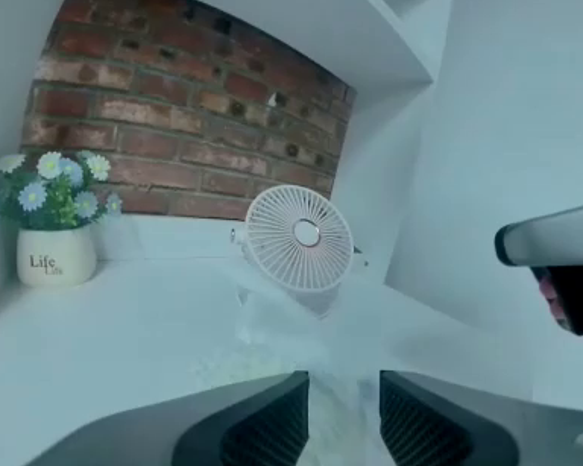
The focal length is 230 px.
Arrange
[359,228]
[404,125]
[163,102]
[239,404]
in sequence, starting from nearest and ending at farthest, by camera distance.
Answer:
[239,404] < [163,102] < [404,125] < [359,228]

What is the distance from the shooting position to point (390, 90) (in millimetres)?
517

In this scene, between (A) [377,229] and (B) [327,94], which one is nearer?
(A) [377,229]

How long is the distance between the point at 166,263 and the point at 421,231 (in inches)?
30.21

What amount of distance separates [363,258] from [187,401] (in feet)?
1.750

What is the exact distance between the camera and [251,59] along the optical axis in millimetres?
503

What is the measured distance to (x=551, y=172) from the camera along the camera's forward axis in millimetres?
388

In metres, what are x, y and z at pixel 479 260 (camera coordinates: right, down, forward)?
(0.582, 0.074, 0.560)

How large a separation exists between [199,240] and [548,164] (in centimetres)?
94.2

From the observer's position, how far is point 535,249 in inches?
2.91

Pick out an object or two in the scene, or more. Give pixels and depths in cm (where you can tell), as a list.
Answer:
- fan [299,239]: 28.2 cm
- table [131,318]

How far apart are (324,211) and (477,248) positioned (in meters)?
0.589

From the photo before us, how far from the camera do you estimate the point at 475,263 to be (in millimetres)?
566

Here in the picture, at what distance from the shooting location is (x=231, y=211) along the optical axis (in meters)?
0.591

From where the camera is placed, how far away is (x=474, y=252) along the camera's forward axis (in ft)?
1.882

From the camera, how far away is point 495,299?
1.644 feet

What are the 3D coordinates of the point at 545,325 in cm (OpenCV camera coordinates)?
(70.8, 25.2, 36.2)

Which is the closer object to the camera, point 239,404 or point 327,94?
point 239,404
